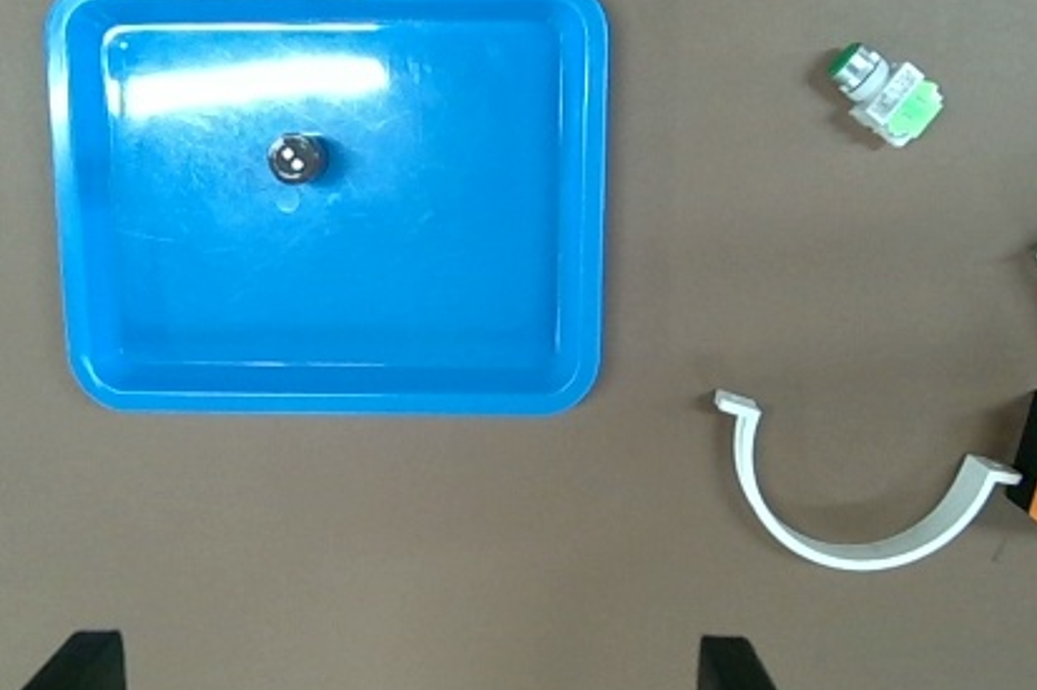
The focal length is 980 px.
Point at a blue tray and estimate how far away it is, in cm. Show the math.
Location: (415, 314)
Edges: (56, 194), (603, 194)
Span in the image = 603 - 56 = 547 px
Real span ≈ 33.1 cm
Distance from the camera = focal length * real span / span in the image = 980 * 33.1 / 547 = 59.3 cm
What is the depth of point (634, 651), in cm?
66.1
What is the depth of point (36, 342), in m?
0.631
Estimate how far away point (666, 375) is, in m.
0.628
